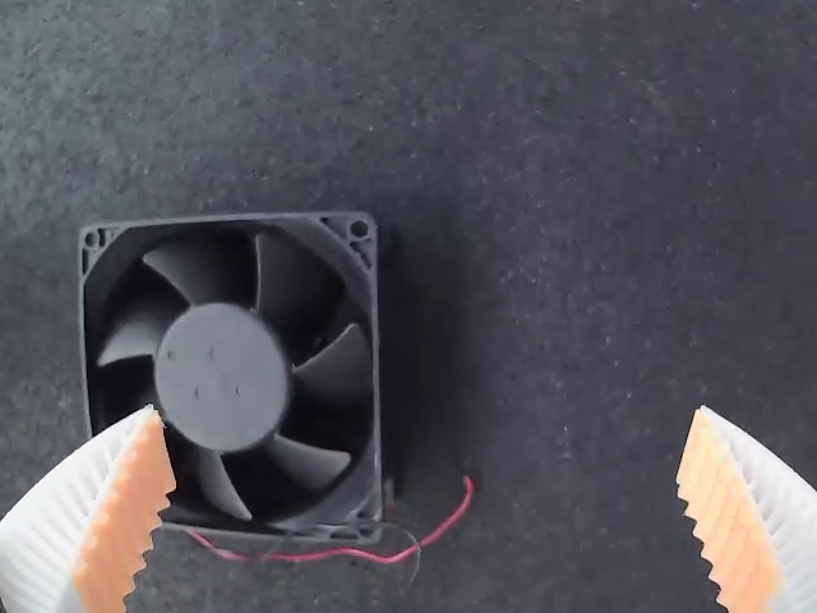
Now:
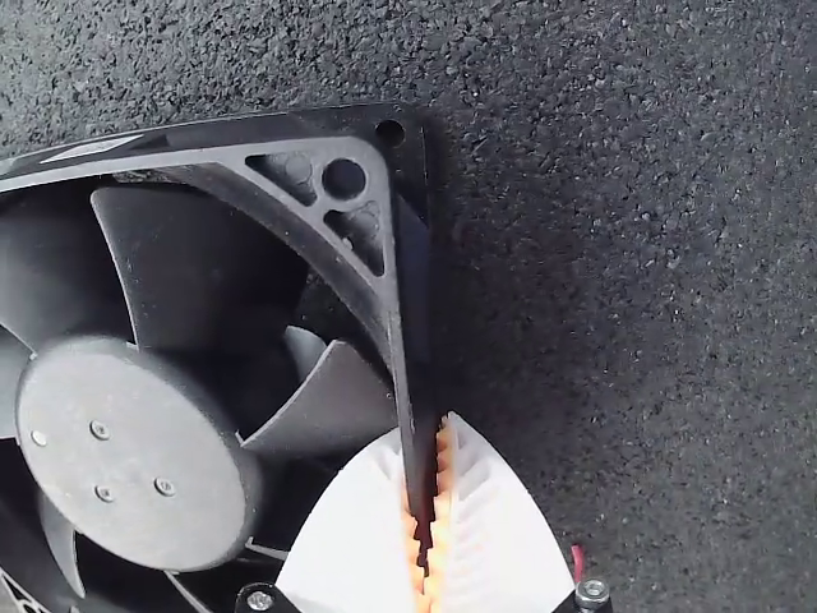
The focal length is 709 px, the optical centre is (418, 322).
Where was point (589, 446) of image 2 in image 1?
[475, 400]
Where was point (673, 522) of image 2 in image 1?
[532, 455]
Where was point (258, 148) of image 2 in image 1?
[325, 214]
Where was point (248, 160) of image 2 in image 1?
[321, 219]
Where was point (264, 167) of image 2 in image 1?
[327, 223]
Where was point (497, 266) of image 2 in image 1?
[423, 298]
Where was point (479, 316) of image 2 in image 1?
[414, 324]
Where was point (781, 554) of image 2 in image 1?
[614, 486]
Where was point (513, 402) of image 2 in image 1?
[433, 374]
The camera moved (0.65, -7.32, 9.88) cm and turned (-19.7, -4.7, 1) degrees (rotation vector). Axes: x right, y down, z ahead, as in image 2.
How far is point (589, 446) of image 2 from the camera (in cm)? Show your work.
Same point in image 1: (475, 400)
Lens distortion: small
Corrected for the turn = (475, 400) rotated by (19.7, 4.7, -1) degrees = (536, 151)
Shift in y = 151 - 446 = -295 px
Pixels from centre = 151 - 322 = -171 px
Depth = (focal length * move down - pixels from centre * move ahead) / shift = (709 * (-7.32) - (-171) * 9.88) / (-295) = (-5189.88 - (-1689.48)) / (-295) = -3500.4 / (-295) = 11.9 cm
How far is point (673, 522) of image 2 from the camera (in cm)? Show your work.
Same point in image 1: (532, 455)
Lens distortion: too large to triangulate
Estimated depth ≈ 12.2 cm
